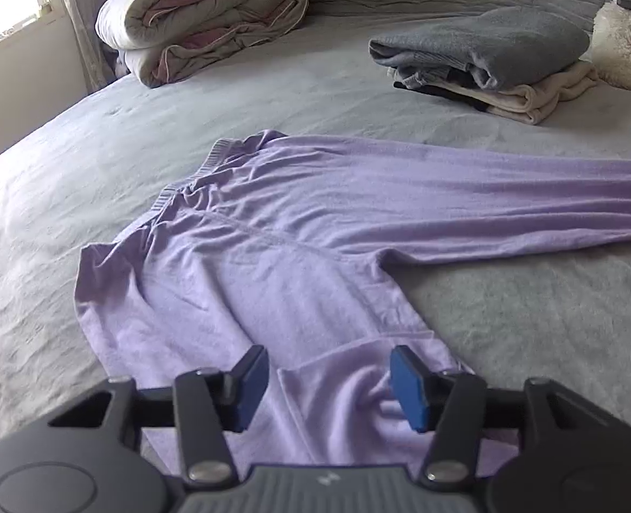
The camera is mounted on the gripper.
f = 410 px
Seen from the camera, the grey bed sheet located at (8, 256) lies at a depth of 0.404 m.
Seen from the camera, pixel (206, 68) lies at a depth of 0.851 m.
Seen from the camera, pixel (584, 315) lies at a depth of 0.181 m.
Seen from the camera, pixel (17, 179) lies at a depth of 0.664 m.
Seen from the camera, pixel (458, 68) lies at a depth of 0.371 m.
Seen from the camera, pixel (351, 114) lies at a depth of 0.438 m.
